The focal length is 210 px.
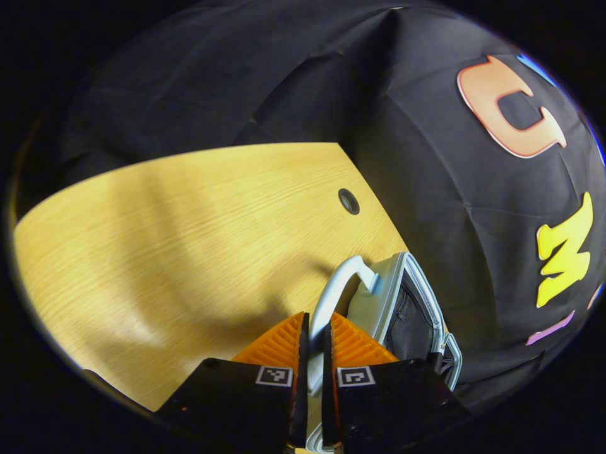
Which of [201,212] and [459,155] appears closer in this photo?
[201,212]

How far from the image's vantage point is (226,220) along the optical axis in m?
0.152

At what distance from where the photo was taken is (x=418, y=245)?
16.18 inches

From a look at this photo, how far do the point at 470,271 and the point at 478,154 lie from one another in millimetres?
312

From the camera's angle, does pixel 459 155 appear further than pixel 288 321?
Yes

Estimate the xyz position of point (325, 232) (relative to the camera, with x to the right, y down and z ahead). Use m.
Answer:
(0.026, 0.007, 0.231)

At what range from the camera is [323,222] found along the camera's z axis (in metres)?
0.237

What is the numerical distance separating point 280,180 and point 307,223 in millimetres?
64

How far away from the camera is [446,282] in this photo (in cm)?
40.0

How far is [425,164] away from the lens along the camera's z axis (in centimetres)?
32.6

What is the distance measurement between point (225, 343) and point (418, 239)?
0.440 metres

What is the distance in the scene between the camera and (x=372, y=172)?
0.402m

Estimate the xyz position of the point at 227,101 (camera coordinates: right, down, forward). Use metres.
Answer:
(-0.174, -0.311, 0.334)

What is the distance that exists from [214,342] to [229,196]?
13.1 cm

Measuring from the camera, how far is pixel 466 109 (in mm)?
217

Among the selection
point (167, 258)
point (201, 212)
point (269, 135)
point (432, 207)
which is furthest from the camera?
point (269, 135)

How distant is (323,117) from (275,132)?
0.133 meters

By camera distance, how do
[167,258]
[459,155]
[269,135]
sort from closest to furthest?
[167,258] → [459,155] → [269,135]

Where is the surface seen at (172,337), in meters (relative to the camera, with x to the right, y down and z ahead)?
(-0.082, 0.075, 0.084)

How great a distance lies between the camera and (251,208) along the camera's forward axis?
0.572 feet

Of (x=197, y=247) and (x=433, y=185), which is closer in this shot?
(x=197, y=247)

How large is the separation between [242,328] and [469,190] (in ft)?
1.457

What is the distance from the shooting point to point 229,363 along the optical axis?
6.3 centimetres
